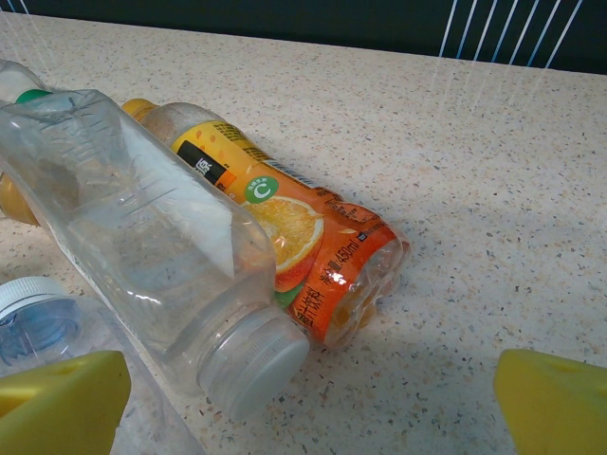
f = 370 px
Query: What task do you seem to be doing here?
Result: Probably picking up or sorting plastic bottles.
Query: Tell me which of pixel (x=202, y=70) and the orange-labelled bottle at (x=294, y=232) is more distant from the lens.
Result: pixel (x=202, y=70)
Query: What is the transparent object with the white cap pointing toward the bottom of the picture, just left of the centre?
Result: It is a clear, empty-looking plastic bottle lying on its side.
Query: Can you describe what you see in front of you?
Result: Several plastic bottles are lying on a pale speckled surface, mostly grouped toward the left. One has an orange and yellow label with a picture of a cut orange, while others are clear with no visible label. Two yellow gripper fingers show at the lower left and lower right edges, and there is a dark area along the top.
Query: How distant is pixel (x=548, y=269) from the orange-labelled bottle at (x=294, y=232) (inches)? Digits only.
Result: 6.3
